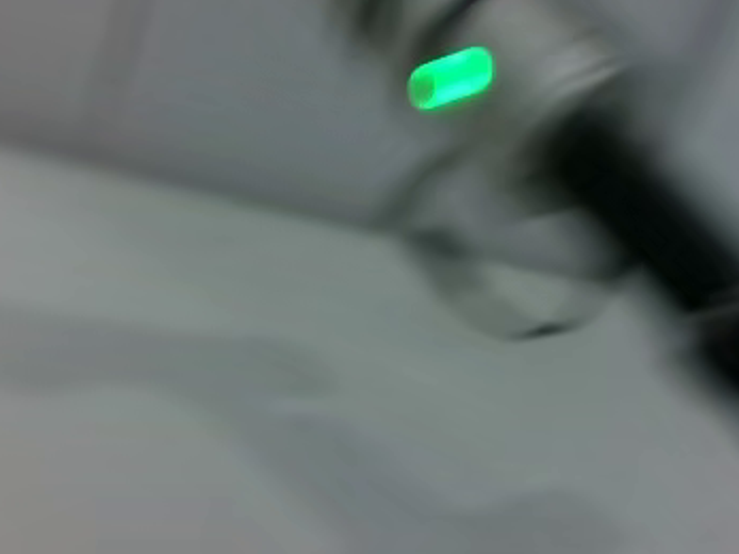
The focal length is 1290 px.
the spot at column 382, row 495 distance from viewpoint: 21.4 inches
estimated depth of the spot at column 67, row 90: 29.5 inches
lens-to-spot at column 657, row 47 distance: 32.9 inches
the spot at column 318, row 246 depth value: 30.7 inches
nearer to lens (the spot at column 392, row 365 / the spot at column 450, row 292): the spot at column 392, row 365
